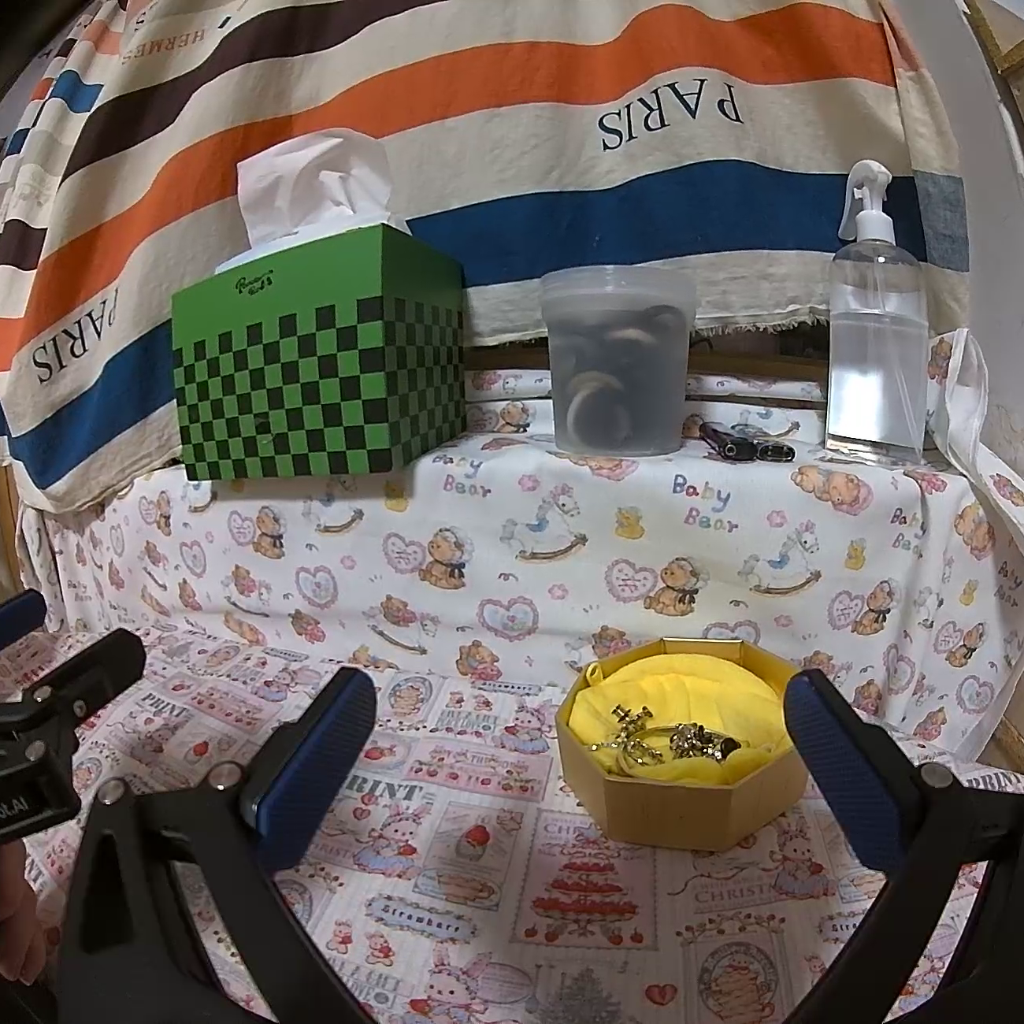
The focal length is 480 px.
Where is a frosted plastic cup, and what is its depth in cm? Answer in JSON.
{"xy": [617, 325], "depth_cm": 23.8}
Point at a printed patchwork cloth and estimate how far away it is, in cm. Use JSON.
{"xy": [456, 883], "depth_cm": 15.3}
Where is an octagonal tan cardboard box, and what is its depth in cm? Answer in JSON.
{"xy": [648, 812], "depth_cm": 16.8}
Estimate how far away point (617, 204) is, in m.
0.29
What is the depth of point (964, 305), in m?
0.22
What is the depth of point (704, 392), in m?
0.34
